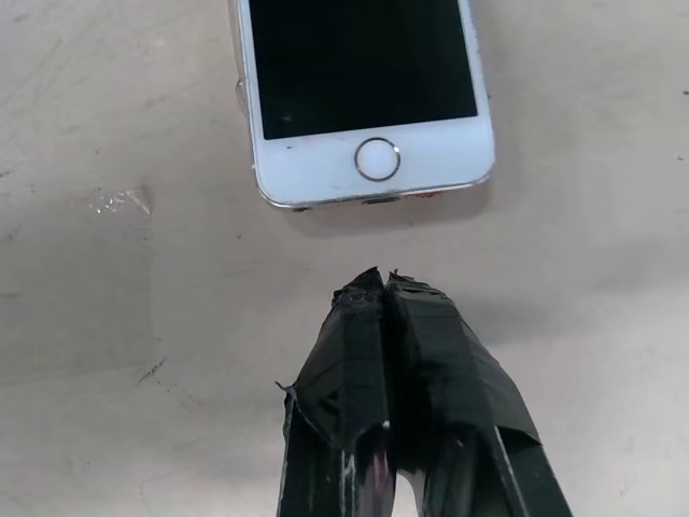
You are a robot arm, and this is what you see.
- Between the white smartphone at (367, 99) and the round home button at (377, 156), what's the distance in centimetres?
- I'd say 1.4cm.
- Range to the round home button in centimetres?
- 10.1cm.
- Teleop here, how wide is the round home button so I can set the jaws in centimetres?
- Around 1.1cm across.
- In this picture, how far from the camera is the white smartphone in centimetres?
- The white smartphone sits about 10.1cm away.
